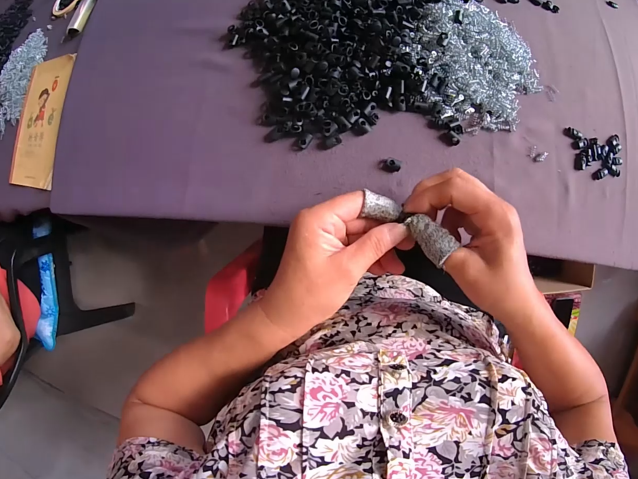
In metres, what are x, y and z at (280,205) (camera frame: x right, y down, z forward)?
(-0.037, -0.033, 0.304)

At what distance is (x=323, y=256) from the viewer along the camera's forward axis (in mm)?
223

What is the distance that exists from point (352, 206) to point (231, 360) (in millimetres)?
156

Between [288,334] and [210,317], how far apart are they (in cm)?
16.8

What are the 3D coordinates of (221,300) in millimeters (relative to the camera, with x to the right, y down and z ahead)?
(-118, 72, 366)

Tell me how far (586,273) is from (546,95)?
0.64 meters

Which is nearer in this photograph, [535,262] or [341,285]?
[341,285]

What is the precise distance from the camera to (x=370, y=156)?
294mm

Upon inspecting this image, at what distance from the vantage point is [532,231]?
0.29 m

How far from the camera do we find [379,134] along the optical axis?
0.957 ft

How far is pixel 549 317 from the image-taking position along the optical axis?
21.3 cm

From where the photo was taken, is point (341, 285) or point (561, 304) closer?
point (341, 285)

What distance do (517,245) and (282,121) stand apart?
0.745 feet

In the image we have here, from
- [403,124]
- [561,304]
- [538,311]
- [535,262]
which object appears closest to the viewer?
[538,311]

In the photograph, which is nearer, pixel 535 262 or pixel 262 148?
pixel 262 148

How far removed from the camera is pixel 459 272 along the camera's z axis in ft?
0.69

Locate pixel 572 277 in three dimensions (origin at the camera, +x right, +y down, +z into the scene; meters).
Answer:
(0.723, 0.092, 0.700)

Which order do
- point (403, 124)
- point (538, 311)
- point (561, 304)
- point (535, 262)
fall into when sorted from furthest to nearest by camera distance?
1. point (535, 262)
2. point (561, 304)
3. point (403, 124)
4. point (538, 311)

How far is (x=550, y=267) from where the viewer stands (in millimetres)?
760

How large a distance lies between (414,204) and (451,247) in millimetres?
42

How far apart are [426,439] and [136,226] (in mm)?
1004

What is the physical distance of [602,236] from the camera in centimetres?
28.0

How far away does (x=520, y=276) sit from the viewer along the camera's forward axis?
0.20 meters
